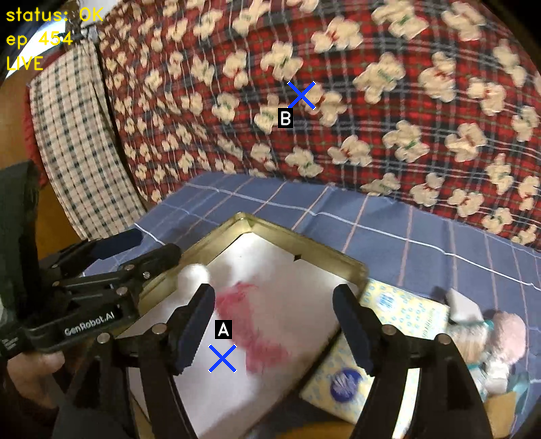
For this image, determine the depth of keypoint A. 0.184 metres
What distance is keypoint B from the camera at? 0.285 metres
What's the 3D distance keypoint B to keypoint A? 0.383 metres
